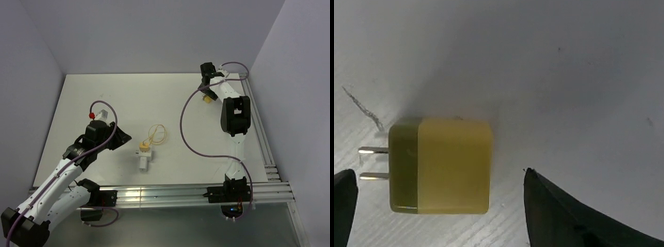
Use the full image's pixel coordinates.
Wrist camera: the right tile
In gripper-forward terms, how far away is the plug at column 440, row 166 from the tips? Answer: About 0.3 in, forward only.
